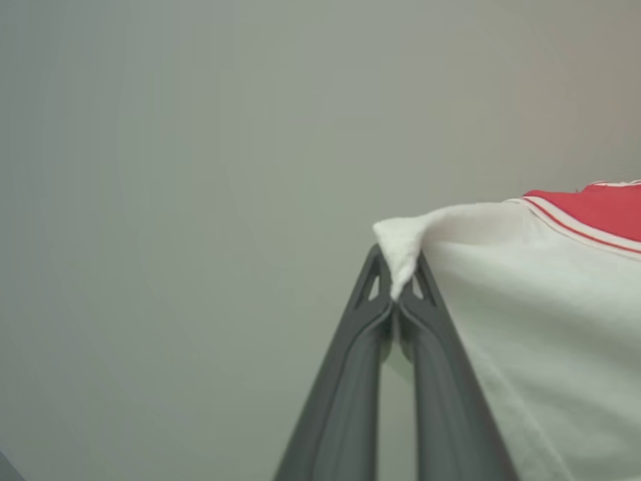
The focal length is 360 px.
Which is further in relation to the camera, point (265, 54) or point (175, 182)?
point (175, 182)

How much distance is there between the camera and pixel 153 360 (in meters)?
0.317

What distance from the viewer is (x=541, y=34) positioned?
22.1 cm

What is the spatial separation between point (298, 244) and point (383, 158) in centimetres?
9.0

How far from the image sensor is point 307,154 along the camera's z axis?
26.1cm

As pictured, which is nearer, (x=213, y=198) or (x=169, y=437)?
(x=213, y=198)

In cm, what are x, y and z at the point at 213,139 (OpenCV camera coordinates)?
(-7.5, -7.2, 26.8)

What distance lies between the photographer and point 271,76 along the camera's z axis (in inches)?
9.94

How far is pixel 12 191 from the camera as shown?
29.6 cm

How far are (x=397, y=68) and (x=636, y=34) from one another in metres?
0.173

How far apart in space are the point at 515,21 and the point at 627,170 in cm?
13.9

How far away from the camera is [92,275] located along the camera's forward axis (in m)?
0.304

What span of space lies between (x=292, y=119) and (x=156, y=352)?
0.709 ft

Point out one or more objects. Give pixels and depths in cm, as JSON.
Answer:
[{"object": "bare pale wall", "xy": [131, 161], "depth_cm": 27.9}]

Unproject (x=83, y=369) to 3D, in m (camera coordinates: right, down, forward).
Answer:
(-0.193, 0.106, 0.327)

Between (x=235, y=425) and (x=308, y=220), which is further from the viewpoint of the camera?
(x=235, y=425)

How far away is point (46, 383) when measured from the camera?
33.5cm

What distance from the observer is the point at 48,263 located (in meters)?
0.306
